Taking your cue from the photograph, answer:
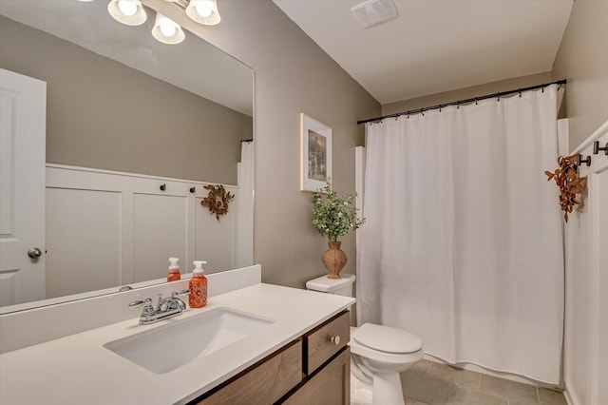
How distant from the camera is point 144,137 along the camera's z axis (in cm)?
112

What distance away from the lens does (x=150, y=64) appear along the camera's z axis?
1.17 meters

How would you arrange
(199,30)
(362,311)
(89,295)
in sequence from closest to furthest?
1. (89,295)
2. (199,30)
3. (362,311)

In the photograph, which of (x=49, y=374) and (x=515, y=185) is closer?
(x=49, y=374)

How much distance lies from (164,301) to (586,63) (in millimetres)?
2207

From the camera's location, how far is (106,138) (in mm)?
1002

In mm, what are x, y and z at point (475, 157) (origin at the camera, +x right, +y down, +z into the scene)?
(1292, -340, 2293)

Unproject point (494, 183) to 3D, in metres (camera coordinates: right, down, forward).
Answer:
(1.38, -0.13, 2.21)

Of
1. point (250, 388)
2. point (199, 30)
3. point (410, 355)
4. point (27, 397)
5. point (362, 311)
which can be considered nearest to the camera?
point (27, 397)

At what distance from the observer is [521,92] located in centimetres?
210

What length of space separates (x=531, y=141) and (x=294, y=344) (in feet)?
7.04

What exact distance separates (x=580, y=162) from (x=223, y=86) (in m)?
1.76

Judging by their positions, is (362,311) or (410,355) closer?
(410,355)

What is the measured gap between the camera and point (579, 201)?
161 centimetres

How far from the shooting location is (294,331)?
3.03 feet

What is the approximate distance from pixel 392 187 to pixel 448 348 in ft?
4.30

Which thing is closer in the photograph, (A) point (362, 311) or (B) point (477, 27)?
(B) point (477, 27)

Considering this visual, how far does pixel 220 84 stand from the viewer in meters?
1.45

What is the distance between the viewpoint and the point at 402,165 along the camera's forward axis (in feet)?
8.34

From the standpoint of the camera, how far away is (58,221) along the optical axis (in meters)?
0.90

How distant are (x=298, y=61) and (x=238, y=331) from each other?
167 centimetres

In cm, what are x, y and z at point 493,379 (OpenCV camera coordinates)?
(136, 127, 219)

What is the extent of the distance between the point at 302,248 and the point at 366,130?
4.49 ft
